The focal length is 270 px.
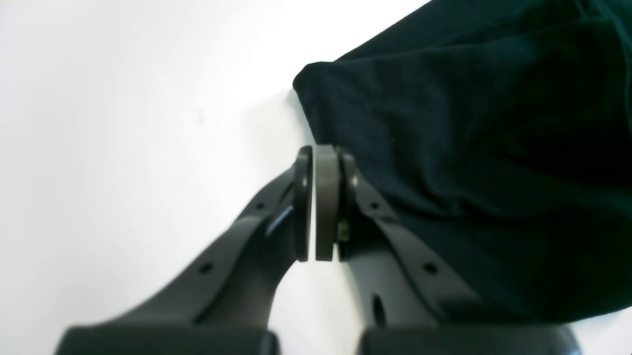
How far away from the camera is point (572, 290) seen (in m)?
0.156

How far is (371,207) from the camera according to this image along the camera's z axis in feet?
0.275

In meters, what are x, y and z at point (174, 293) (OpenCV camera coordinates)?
(-0.030, 0.023, 0.054)

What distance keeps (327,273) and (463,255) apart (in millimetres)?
93

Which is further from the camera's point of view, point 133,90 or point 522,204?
point 133,90

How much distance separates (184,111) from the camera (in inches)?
8.85

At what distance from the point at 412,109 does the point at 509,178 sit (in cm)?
7.8

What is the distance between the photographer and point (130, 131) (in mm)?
232

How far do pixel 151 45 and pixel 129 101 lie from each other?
54 mm

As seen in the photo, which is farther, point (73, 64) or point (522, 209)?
point (73, 64)

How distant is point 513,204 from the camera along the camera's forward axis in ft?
0.556

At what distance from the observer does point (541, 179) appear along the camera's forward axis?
0.173 metres

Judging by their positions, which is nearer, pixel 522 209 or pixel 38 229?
pixel 522 209

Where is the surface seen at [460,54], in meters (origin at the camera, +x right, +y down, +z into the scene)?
(0.098, -0.088, 0.187)

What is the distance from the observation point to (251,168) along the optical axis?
0.211m

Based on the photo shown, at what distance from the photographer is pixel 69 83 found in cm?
24.9

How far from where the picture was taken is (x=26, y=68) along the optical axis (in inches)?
10.30

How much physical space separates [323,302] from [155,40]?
0.263 meters

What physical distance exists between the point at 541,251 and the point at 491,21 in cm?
16.5

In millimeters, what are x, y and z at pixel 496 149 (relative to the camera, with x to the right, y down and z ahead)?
(119, -21, 181)

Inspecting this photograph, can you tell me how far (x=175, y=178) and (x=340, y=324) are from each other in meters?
0.173
